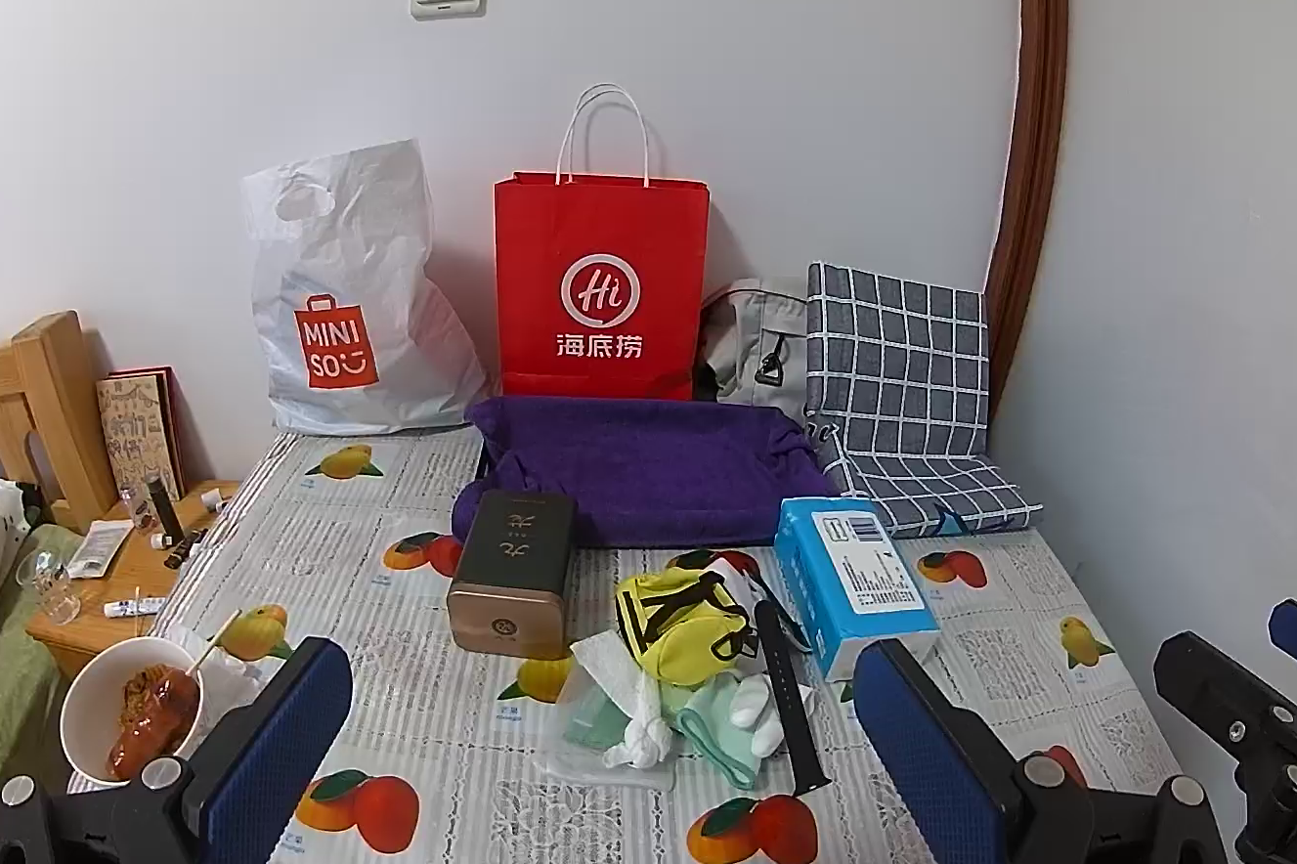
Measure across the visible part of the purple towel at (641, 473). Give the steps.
True size: about 33.6 cm
Endpoints: (489, 469), (825, 479)
Apparent size = sqrt((825 - 489)^2 + (479 - 469)^2) = 336 px
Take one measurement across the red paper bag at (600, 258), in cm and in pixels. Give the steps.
True size: about 22.3 cm
Endpoints: (496, 255), (702, 262)
Apparent size = sqrt((702 - 496)^2 + (262 - 255)^2) = 206 px
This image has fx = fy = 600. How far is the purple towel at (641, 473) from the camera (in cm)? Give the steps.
Distance from the camera = focal length * true size / apparent size = 600 * 33.6 / 336 = 60.0 cm
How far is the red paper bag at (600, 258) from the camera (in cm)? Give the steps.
Distance from the camera = focal length * true size / apparent size = 600 * 22.3 / 206 = 65.0 cm
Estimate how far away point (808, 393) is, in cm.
62.7
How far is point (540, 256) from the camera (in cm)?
60.9
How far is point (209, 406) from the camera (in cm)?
79.7
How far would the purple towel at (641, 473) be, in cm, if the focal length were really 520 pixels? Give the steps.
Distance from the camera = focal length * true size / apparent size = 520 * 33.6 / 336 = 52.0 cm
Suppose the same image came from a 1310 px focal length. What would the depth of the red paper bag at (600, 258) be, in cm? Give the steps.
Distance from the camera = focal length * true size / apparent size = 1310 * 22.3 / 206 = 141.8 cm
